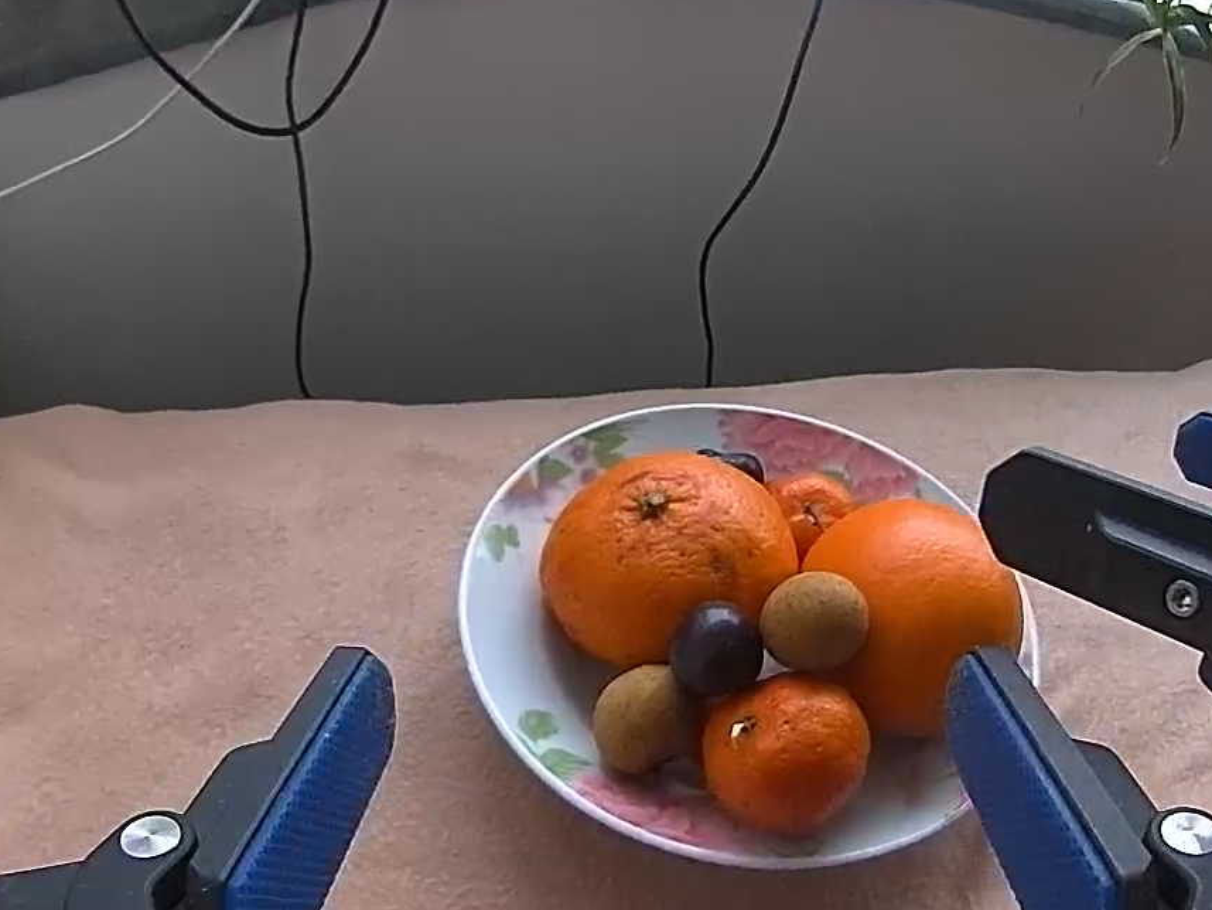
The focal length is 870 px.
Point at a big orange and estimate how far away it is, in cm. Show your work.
Pixel: (659, 535)
Opposite edges: (546, 602), (775, 501)
Size in pixels = √((775 − 546)² + (602 − 501)²) = 250 px
Real size ≈ 7.1 cm
Depth = focal length × real size / size in pixels = 870 × 7.1 / 250 = 24.7 cm
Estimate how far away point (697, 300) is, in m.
0.516
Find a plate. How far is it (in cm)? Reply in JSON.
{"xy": [533, 682], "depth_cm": 23.1}
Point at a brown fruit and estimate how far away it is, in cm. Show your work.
Pixel: (816, 619)
Opposite edges: (760, 622), (869, 622)
Size in pixels = 869 − 760 = 109 px
Real size ≈ 2.7 cm
Depth = focal length × real size / size in pixels = 870 × 2.7 / 109 = 21.6 cm
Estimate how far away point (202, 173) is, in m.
0.392
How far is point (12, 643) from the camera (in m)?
0.224
